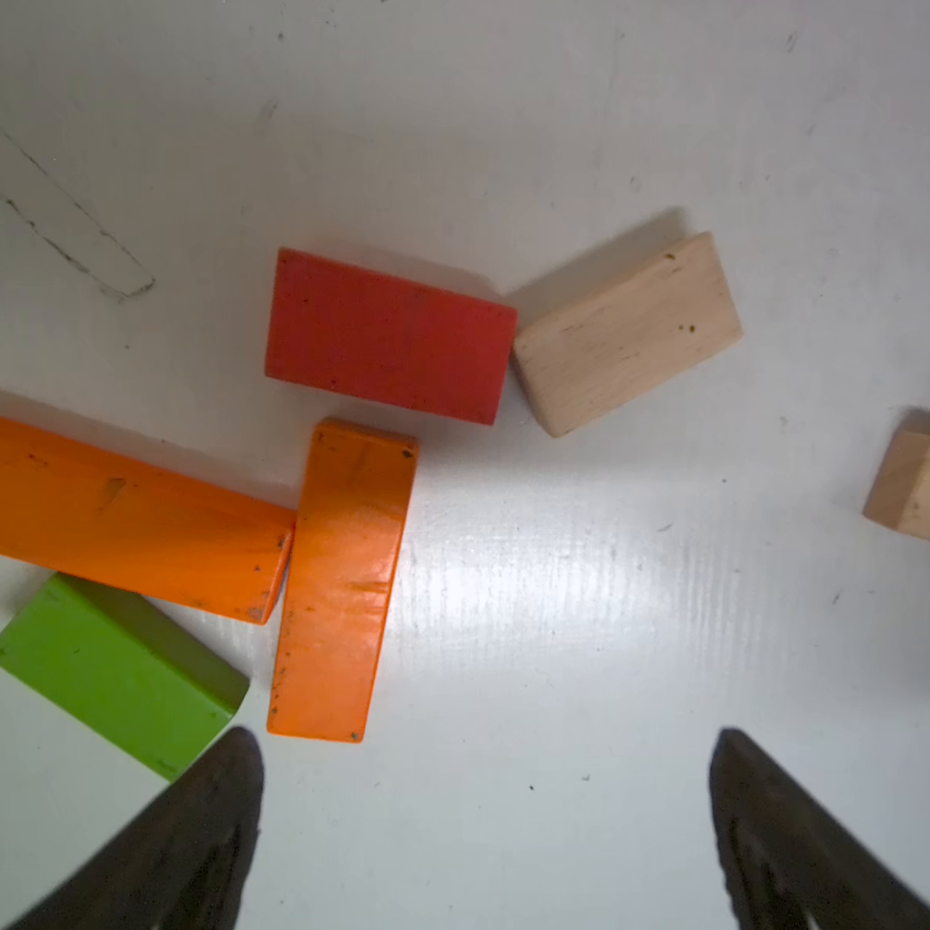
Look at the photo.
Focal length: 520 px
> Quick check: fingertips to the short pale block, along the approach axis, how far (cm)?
7.4
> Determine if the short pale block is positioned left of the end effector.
no
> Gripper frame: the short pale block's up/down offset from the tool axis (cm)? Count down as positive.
-5.5
